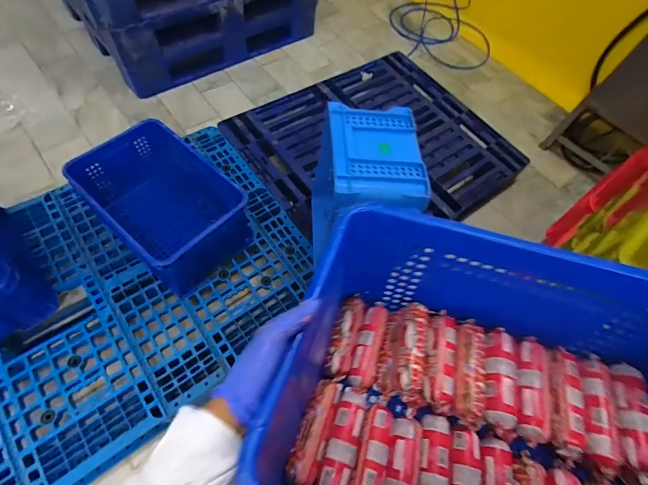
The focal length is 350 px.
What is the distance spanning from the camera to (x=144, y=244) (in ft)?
4.154

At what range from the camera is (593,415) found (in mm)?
458

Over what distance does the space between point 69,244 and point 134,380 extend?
0.547m

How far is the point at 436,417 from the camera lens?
0.498m

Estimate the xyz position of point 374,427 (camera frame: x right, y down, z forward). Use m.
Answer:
(0.070, 0.255, 0.480)

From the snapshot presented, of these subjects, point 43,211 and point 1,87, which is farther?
point 1,87

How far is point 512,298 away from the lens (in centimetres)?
56.1

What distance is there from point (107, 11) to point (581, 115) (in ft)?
7.344

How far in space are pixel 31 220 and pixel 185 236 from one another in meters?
0.510

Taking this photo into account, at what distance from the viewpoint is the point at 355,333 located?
0.565m

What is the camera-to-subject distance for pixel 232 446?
11.69 inches

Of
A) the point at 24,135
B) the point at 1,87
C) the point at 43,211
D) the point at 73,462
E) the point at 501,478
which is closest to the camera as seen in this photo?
the point at 501,478

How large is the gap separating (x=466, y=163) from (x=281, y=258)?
3.344 ft

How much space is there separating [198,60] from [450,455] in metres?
1.981

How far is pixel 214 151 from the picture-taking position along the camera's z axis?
1.475 meters

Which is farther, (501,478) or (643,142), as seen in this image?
(643,142)

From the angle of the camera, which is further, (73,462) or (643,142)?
(643,142)

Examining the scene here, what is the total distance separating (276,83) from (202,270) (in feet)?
3.955

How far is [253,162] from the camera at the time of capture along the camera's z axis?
4.851 feet

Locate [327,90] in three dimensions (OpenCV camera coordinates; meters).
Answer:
(0.017, -0.772, 1.760)

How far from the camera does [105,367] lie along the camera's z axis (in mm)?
1056

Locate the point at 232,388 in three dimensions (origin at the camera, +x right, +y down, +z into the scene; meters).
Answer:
(-0.081, 0.130, 0.309)

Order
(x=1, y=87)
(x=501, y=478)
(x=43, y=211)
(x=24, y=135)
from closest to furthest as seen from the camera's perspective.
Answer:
1. (x=501, y=478)
2. (x=43, y=211)
3. (x=24, y=135)
4. (x=1, y=87)
